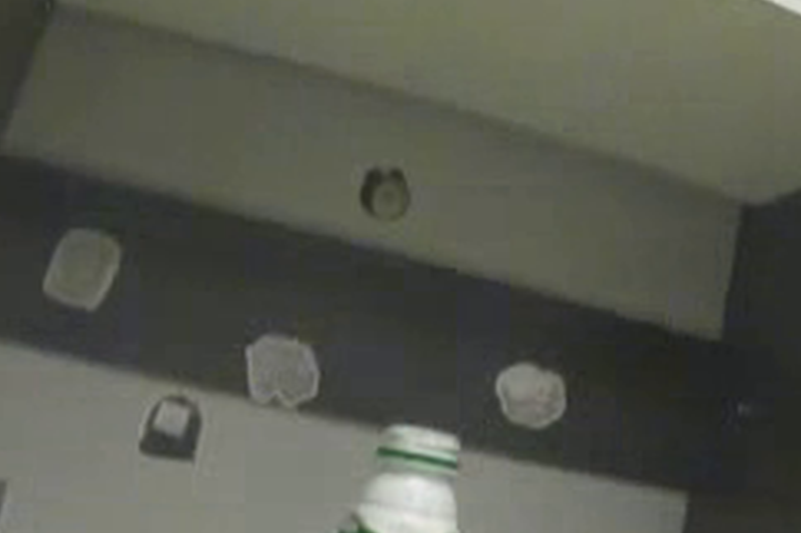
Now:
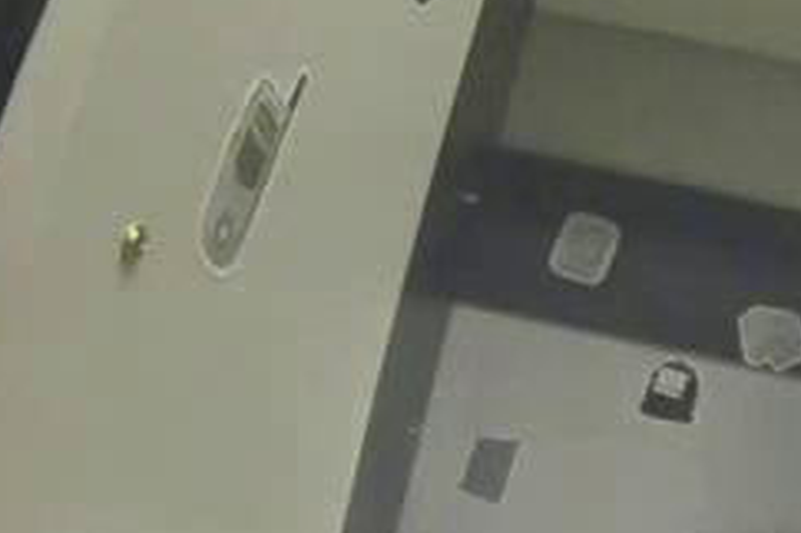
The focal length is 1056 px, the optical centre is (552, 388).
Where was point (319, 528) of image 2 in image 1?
out of view
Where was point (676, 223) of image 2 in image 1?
[186, 243]
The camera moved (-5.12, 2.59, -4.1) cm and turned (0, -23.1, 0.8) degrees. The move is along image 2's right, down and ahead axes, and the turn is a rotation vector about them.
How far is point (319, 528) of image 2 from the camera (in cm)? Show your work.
Same point in image 1: out of view, so can't triangulate
Depth by eye ≈ 37.2 cm
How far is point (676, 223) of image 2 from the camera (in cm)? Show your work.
Same point in image 1: (186, 243)
Lens distortion: too large to triangulate
Depth by eye ≈ 67.9 cm
